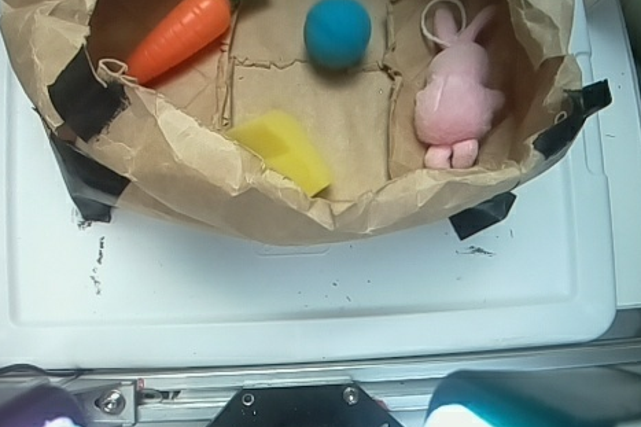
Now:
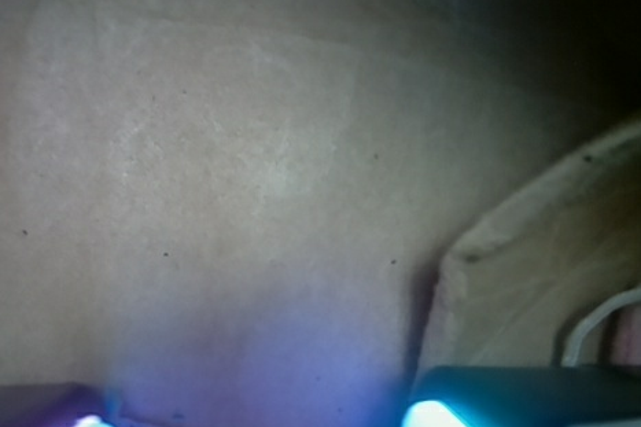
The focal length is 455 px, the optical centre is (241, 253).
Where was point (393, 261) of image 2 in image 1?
[378, 16]
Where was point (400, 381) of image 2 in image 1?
[385, 43]
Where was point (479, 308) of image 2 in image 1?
[399, 18]
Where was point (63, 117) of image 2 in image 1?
[295, 0]
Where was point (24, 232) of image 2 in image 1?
[292, 25]
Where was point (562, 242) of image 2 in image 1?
[416, 0]
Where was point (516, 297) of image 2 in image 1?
[408, 14]
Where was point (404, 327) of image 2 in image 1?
[384, 30]
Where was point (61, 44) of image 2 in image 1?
out of view
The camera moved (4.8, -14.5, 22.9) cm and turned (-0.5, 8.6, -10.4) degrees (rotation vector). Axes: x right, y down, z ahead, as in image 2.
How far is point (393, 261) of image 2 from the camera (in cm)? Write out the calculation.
In image 1: (378, 16)
Lens distortion: too large to triangulate
Depth by eye ~ 7.2 cm
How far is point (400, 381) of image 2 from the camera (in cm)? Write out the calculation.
In image 1: (385, 43)
Lens distortion: small
With the camera's turn undone = (385, 43) rotated by (0.5, -8.6, 10.4) degrees = (348, 69)
Parallax in y = 69 - 381 = -312 px
Pixels from centre = 69 - 253 = -184 px
Depth = (focal length * move down - pixels from centre * move ahead) / parallax = (455 * (-14.5) - (-184) * 22.9) / (-312) = (-6597.5 - (-4213.6)) / (-312) = -2383.9 / (-312) = 7.6 cm
